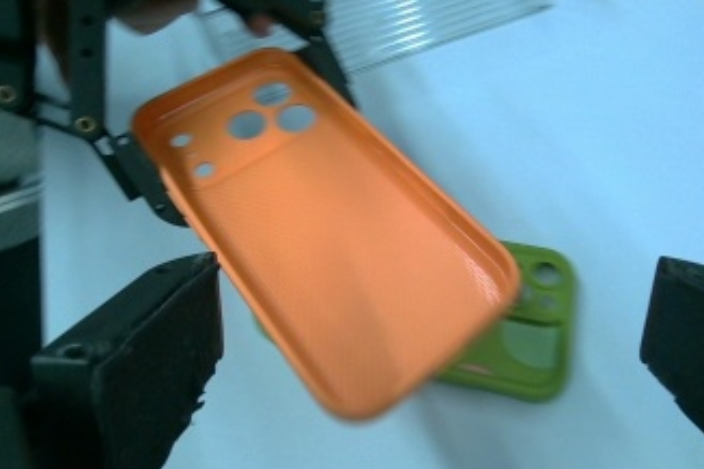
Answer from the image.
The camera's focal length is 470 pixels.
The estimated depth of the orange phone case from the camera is 16.0 centimetres.
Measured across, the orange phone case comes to 7.7 centimetres.
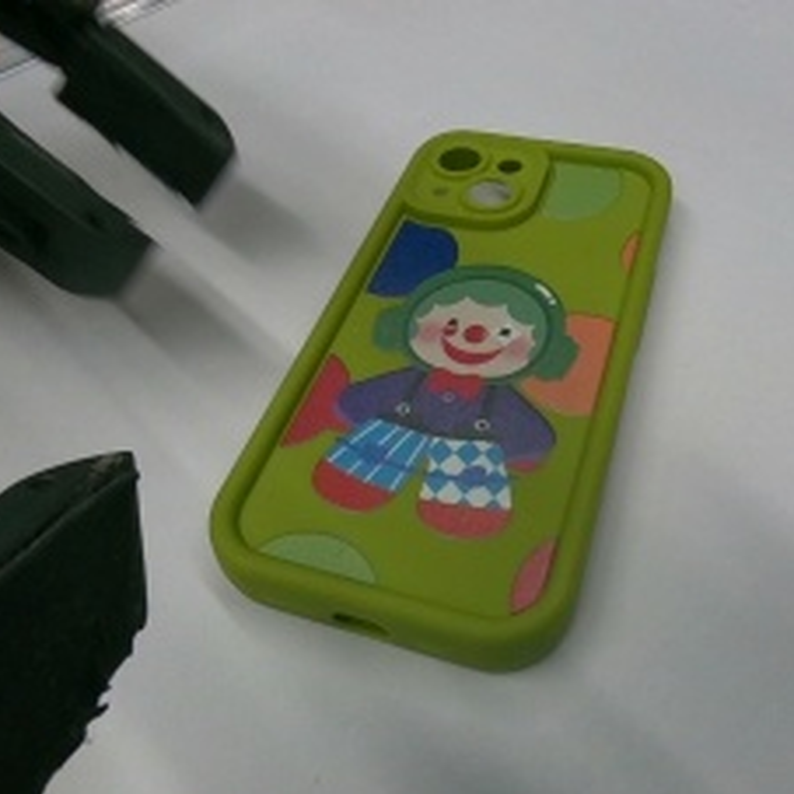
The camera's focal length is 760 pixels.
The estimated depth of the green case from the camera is 15.3 centimetres.
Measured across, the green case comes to 7.5 centimetres.
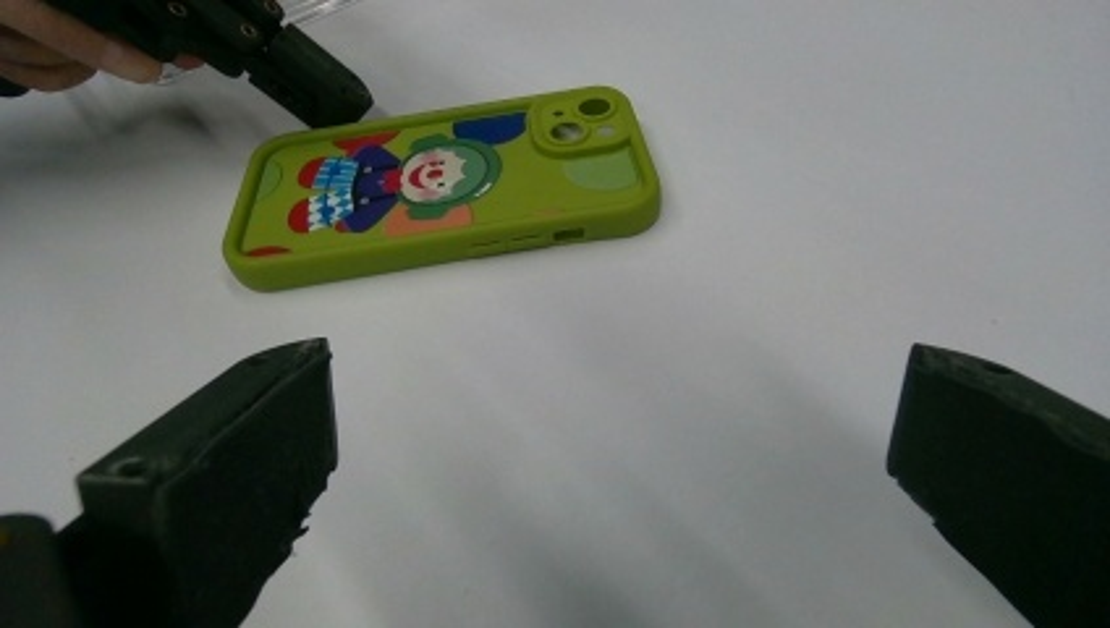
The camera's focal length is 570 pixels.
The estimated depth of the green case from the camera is 20.5 centimetres.
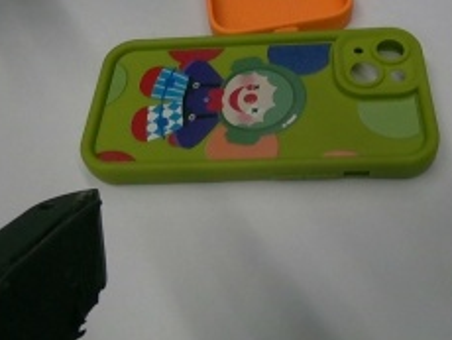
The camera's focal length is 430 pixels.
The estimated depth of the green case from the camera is 18.8 centimetres.
